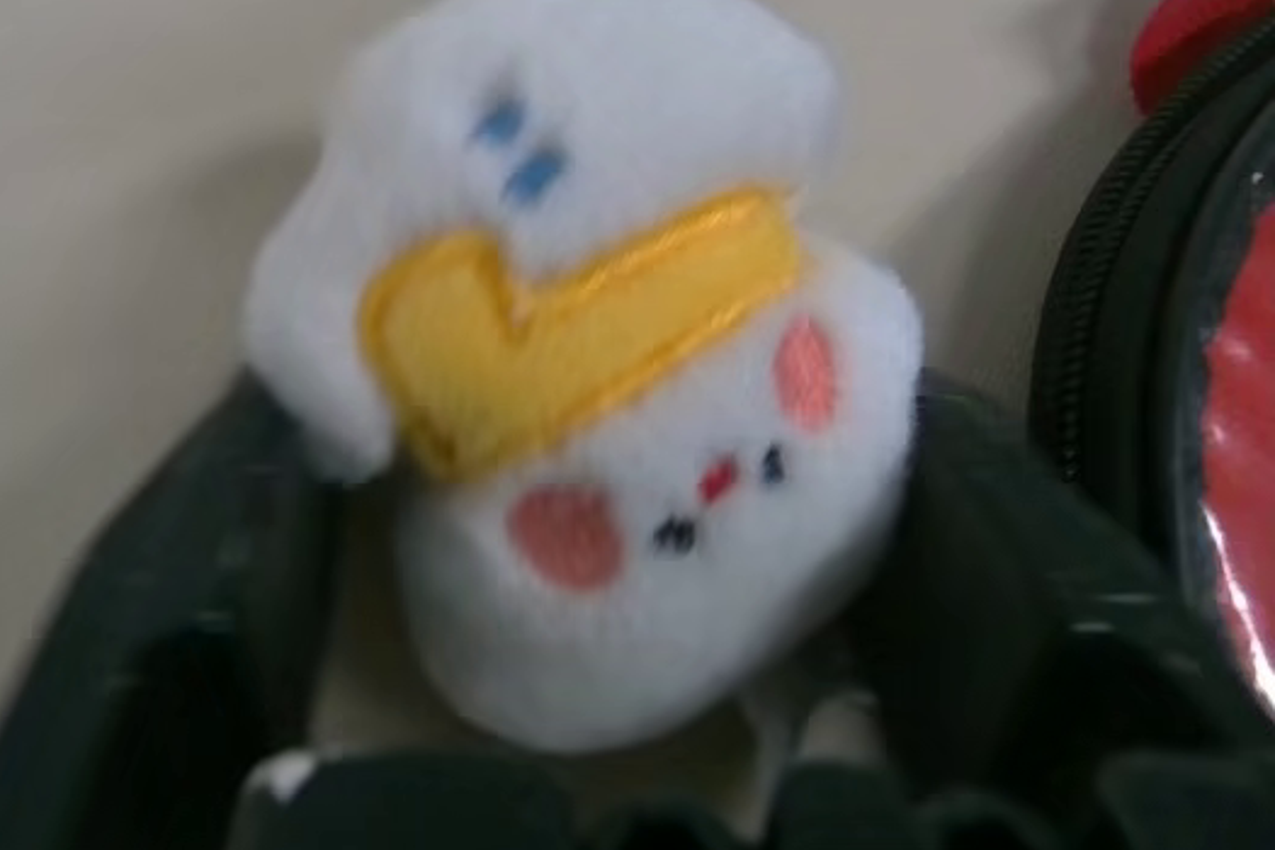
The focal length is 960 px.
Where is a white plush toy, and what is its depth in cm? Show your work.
Location: (581, 372)
Opposite edges: (425, 13), (789, 650)
Size in pixels = sqrt((789 - 425)^2 + (650 - 13)^2) = 734 px
Real size: about 6.2 cm
Distance from the camera = focal length * real size / size in pixels = 960 * 6.2 / 734 = 8.1 cm
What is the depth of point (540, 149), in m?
0.078
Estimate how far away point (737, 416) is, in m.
0.075
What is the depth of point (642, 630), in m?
0.074
